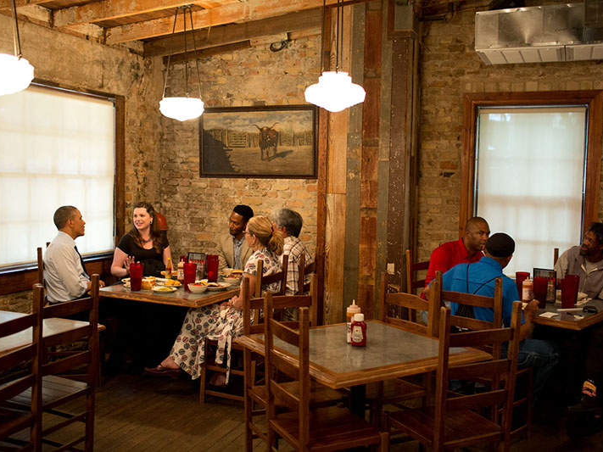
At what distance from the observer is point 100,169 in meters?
5.86

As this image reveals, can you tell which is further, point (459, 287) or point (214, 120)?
point (214, 120)

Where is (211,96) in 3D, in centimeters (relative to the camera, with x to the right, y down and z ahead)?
(-99, -143, 651)

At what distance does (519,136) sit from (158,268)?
141 inches

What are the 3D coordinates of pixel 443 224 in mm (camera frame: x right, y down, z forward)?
(1383, -17, 5759)

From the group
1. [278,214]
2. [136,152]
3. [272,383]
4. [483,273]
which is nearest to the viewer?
[272,383]

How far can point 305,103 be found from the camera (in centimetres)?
601

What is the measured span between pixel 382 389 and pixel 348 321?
1.37 ft

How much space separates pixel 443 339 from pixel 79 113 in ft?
14.3

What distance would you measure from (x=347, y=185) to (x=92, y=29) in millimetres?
2827

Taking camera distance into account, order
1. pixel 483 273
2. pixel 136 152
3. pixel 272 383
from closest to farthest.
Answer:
pixel 272 383
pixel 483 273
pixel 136 152

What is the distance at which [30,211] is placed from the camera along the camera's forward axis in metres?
5.08

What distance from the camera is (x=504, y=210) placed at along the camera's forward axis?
18.6ft

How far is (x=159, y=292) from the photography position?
14.5 feet

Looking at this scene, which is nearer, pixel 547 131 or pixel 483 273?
pixel 483 273

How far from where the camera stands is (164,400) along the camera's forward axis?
4.28 meters

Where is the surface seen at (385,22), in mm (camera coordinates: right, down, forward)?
(736, -1784, 5170)

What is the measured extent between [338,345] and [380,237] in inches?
96.7

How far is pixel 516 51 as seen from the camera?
4.78m

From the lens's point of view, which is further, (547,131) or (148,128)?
(148,128)

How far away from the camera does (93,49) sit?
18.5 ft

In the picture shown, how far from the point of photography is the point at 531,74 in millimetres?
5394

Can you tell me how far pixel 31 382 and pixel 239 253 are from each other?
10.2 ft
